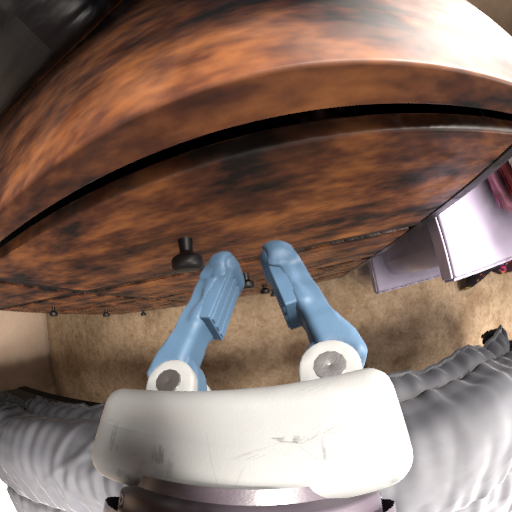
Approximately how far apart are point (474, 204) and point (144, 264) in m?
0.445

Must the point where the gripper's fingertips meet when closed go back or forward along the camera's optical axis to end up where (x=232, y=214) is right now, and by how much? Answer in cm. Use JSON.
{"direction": "forward", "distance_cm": 2.5}

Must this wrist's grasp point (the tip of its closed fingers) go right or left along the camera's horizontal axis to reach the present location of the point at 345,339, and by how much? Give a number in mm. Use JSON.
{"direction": "right", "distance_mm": 29}

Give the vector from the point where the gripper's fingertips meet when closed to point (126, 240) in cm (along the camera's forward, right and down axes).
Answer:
(3.2, -9.0, -1.5)

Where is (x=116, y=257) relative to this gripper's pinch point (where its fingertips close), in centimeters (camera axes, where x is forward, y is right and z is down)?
(6.3, -12.0, -0.3)

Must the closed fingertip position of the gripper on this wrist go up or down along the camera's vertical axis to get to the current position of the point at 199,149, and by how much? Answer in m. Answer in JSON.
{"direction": "up", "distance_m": 0.051}

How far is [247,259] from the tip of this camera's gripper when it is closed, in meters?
0.178

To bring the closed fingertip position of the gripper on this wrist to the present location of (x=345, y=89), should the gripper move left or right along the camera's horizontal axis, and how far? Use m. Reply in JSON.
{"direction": "right", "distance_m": 0.029}

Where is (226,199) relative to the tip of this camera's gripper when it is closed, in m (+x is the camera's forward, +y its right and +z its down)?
(0.004, -0.014, -0.035)

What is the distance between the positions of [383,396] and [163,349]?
74 mm

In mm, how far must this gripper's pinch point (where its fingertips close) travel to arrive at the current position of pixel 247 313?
862

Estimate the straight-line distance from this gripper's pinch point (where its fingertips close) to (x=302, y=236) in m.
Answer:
0.113

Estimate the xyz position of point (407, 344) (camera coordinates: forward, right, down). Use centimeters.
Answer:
(80.8, 62.4, 36.4)

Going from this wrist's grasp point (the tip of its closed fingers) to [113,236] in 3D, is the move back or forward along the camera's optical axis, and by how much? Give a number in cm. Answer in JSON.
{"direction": "forward", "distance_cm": 2.0}

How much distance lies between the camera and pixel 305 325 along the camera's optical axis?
8.1 centimetres

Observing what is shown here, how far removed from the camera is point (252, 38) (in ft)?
0.181

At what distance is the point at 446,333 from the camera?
0.777 metres

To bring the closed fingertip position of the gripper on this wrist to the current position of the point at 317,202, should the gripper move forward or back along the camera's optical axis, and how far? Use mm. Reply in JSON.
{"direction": "forward", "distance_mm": 27}

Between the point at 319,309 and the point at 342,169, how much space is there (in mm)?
74

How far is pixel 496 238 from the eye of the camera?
0.755 feet
